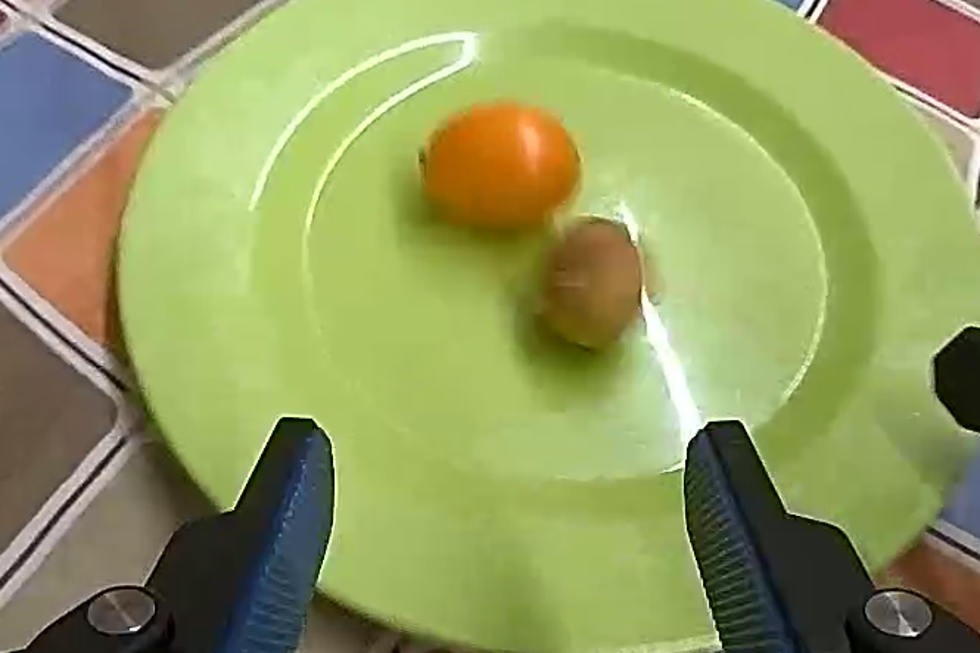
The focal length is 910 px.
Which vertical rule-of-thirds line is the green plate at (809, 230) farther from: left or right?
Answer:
left
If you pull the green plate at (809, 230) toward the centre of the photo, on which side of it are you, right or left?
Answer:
left
